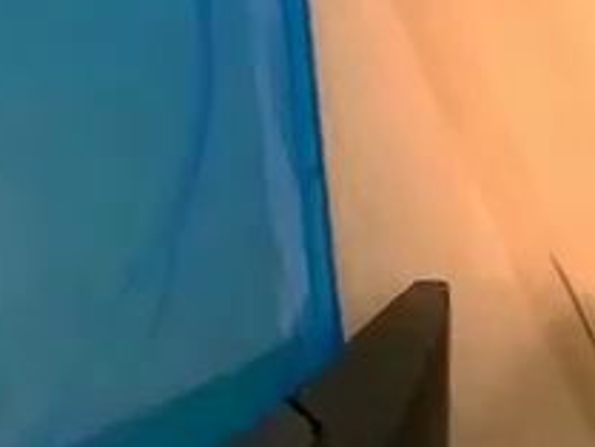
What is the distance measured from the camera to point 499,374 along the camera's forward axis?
106 millimetres

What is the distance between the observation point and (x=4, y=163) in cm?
11.5

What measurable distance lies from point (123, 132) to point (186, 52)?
0.039 ft

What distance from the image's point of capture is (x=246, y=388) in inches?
4.37

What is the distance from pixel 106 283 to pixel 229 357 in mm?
17

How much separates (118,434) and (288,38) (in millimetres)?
50

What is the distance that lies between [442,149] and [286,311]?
2.7 centimetres

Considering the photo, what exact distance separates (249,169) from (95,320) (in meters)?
0.03

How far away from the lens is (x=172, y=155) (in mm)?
113

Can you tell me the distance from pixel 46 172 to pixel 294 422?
2.16 inches

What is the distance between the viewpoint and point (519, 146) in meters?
0.11

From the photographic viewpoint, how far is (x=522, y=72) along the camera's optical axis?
111 mm

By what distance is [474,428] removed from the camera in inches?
4.17

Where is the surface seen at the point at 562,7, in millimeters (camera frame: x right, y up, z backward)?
(33, 27, -112)

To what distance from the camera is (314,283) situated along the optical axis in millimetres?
112

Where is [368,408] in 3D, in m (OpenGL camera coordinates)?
(0.006, -0.015, -0.074)

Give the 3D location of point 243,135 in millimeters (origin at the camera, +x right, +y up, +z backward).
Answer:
(-6, 11, -112)

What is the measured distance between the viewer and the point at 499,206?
109 mm
